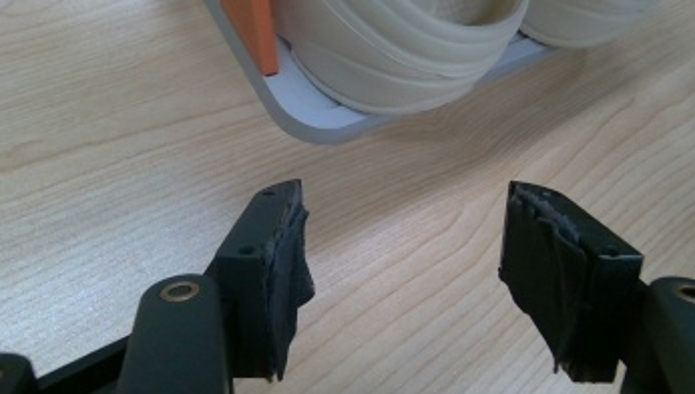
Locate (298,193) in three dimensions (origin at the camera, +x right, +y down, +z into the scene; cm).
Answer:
(-1.2, -0.1, 10.5)

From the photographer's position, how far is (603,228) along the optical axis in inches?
3.08

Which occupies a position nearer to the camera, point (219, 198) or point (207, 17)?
point (219, 198)

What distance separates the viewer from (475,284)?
0.587 ft

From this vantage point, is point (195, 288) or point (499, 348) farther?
point (499, 348)

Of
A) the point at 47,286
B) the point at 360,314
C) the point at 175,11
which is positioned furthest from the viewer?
the point at 175,11

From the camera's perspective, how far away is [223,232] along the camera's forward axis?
15.7 cm

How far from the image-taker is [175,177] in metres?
0.159

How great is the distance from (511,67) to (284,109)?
0.423 feet

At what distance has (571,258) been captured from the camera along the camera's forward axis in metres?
0.076

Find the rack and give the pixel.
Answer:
[298,109]

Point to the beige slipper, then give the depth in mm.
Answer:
[408, 37], 143 mm

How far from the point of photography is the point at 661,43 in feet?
0.962

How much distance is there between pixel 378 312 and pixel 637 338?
3.96 inches

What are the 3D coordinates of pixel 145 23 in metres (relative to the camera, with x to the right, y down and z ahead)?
(-0.081, -0.070, 0.179)

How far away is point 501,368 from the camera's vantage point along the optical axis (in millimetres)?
168

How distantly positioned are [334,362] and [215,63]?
12.7 cm

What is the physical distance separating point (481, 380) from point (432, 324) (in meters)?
0.028

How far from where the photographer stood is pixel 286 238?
8.9 centimetres
